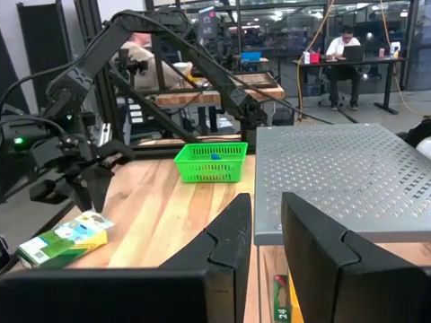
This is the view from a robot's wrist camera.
Compared with the fingertips, the box seen at (61,242) sits off to the side by 274 mm left.
To be level with the box seen at (61,242), the gripper must still advance 255 mm.
